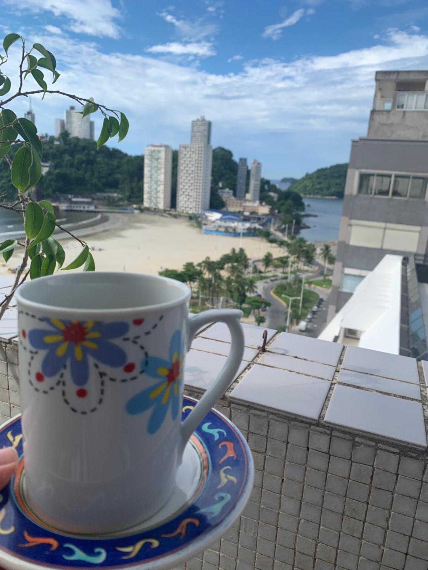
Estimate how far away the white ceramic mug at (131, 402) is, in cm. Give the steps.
Edges: (106, 271), (106, 534)
Actual size ≈ 19.6 cm
Apparent size = 534 - 271 = 263 px
Focal length ≈ 410 px
Distance = focal length × actual size / apparent size = 410 × 19.6 / 263 = 30.6 cm
